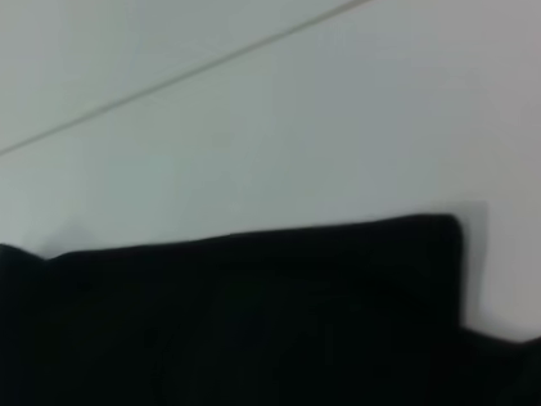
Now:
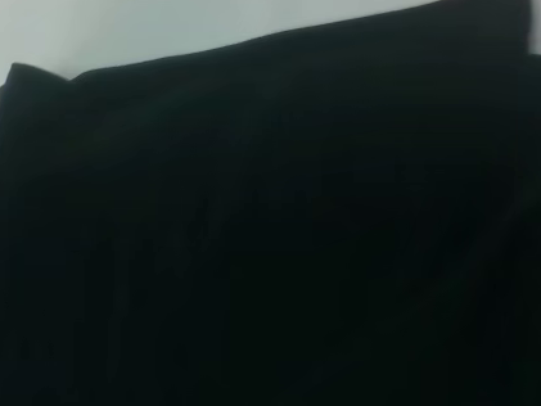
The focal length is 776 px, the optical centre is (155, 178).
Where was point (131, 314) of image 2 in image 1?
out of view
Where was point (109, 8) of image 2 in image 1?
[88, 193]
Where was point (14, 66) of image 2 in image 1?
[1, 246]
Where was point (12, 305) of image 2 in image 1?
out of view
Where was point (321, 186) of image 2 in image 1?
[282, 394]
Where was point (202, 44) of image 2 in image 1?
[172, 238]
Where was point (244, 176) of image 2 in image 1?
[211, 376]
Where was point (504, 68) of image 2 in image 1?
[438, 293]
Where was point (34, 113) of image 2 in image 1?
[15, 292]
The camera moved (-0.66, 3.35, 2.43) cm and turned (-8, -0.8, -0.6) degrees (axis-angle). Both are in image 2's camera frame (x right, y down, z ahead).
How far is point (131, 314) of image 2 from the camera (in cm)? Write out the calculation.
Same point in image 1: out of view, so can't triangulate
Depth ≈ 28.5 cm
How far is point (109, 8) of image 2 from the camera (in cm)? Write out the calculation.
Same point in image 1: (88, 193)
Lens distortion: small
Corrected for the turn = (88, 193) rotated by (8, 0.8, 0.6) degrees = (99, 84)
Disparity in y = 84 - 8 = 76 px
Pixels from centre = 84 - 178 = -94 px
Depth = (focal length · move down - pixels from centre · move ahead) / disparity = (776 · 3.35 - (-94) · 2.43) / 76 = (2599.6 - (-228.42)) / 76 = 2828.02 / 76 = 37.2 cm
